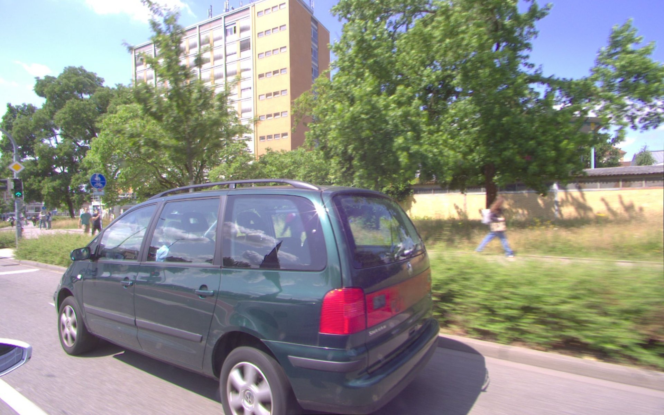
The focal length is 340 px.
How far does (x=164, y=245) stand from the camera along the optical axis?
2.82m

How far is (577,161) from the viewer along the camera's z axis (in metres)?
13.0

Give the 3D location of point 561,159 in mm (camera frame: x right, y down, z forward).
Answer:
(7868, -1804, 11661)

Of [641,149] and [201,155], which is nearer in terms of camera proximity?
[201,155]

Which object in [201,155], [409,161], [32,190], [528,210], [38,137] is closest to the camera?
[201,155]

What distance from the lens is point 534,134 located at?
11.6 metres

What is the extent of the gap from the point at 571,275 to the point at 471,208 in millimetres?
20247

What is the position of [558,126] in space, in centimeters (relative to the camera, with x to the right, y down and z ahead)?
(794, -294, 1193)

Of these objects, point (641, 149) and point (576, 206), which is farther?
point (641, 149)

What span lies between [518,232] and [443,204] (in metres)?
12.1

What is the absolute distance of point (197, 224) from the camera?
10.8ft

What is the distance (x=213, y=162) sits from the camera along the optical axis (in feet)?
65.2

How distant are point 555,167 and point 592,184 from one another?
11.1 m

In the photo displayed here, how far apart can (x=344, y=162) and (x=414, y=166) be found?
3246mm

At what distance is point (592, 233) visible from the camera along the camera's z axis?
32.1 feet

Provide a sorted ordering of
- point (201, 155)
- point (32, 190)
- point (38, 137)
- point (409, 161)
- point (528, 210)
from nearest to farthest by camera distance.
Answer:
1. point (201, 155)
2. point (409, 161)
3. point (528, 210)
4. point (38, 137)
5. point (32, 190)

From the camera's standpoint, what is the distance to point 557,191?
2079 centimetres

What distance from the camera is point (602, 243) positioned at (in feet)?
29.9

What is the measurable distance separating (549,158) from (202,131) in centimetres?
1094

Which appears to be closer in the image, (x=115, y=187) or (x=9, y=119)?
(x=115, y=187)

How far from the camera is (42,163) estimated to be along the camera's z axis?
41.2 meters

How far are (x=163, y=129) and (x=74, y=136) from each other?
164 ft

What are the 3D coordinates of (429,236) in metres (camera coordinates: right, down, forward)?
(0.82, 0.19, 2.87)
